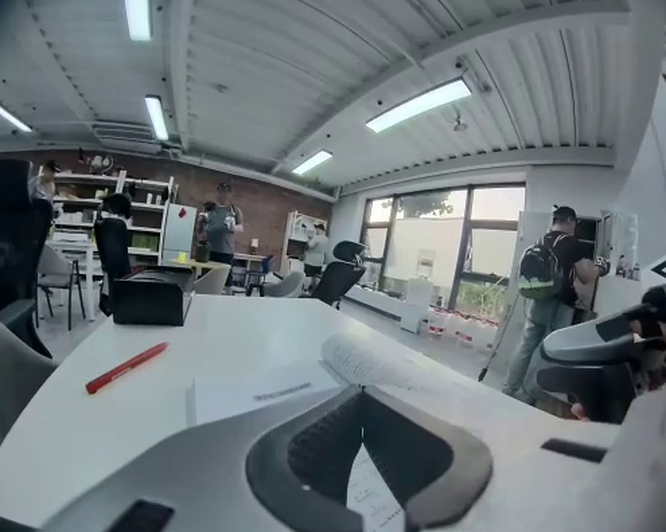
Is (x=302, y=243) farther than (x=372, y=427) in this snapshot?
Yes

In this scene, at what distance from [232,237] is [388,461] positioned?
2529 millimetres

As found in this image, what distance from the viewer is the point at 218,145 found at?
348.9 cm

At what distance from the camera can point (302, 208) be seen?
4.906 metres

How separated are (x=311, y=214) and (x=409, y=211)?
7.809ft

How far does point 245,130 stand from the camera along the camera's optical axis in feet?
9.922

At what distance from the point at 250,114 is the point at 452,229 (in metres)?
3.655

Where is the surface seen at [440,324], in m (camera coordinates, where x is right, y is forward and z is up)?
(1.480, 2.473, -0.797)

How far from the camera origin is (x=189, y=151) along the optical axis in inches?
135.06

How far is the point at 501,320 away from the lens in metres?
1.734

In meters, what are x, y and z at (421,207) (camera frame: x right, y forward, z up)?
(1.698, 3.669, 1.172)

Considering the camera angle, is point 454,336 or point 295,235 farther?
point 295,235

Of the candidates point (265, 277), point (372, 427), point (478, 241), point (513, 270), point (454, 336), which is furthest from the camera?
point (265, 277)

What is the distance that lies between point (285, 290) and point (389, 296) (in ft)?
8.353

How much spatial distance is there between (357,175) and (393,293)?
2.690 meters

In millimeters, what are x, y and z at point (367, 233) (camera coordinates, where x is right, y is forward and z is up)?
(816, 4729, 790)

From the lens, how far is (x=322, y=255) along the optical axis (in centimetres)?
422.3

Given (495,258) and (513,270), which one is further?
(495,258)

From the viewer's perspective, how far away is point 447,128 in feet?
7.096

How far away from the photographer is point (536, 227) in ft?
4.631

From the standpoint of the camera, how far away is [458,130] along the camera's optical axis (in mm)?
1671

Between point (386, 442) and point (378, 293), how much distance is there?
3693 millimetres

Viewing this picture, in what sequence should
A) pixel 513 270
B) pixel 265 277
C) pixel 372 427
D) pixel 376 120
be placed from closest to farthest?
1. pixel 372 427
2. pixel 513 270
3. pixel 376 120
4. pixel 265 277
